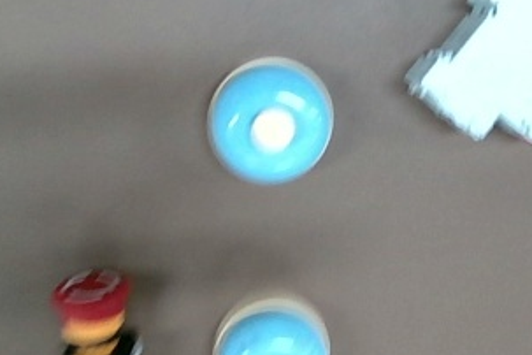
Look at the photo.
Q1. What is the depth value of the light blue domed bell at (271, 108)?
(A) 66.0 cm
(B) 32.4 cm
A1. B

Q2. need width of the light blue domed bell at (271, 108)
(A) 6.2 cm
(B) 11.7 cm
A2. A

